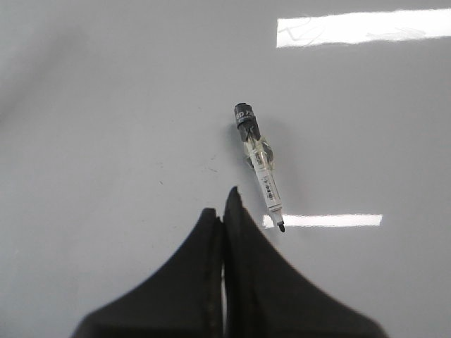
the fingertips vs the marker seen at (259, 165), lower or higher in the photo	lower
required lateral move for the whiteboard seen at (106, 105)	left
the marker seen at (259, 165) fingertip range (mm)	233
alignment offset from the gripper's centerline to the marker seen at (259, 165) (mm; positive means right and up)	(37, -60)
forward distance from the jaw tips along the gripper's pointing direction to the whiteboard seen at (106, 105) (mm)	301
